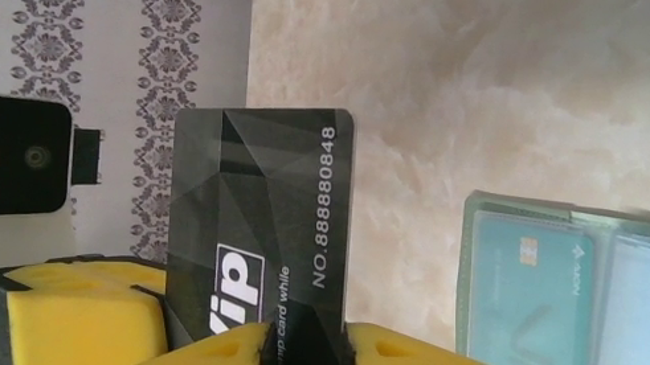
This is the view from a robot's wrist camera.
For someone facing the camera, would it be right to tell them the teal card near column 534, row 265 is on their left compared to the black VIP card near column 260, row 195?
=> yes
With equal real widths, which would appear wider in the image: the teal card near column 534, row 265 or the black VIP card near column 260, row 195?
=> the black VIP card
If a waterline drawn on the image rose steadily from its bottom edge, which of the black VIP card near column 260, row 195 or the teal card near column 534, row 265 would it reach first?
=> the teal card
If a fog effect that thickens with distance were added to this image, which of the black VIP card near column 260, row 195 or the teal card near column 534, row 265 would look more washed out?
=> the teal card
Looking through the camera, which side of the black VIP card near column 260, row 195 does the teal card near column 534, row 265 not sit on, left or right?
=> left
